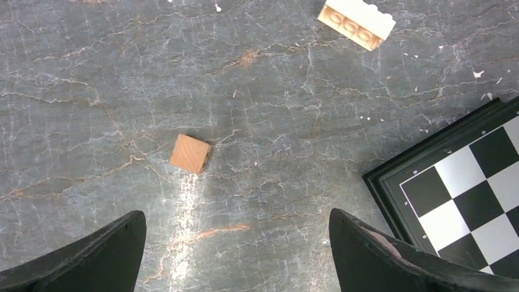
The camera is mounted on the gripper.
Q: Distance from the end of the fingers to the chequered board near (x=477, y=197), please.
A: 25.7 cm
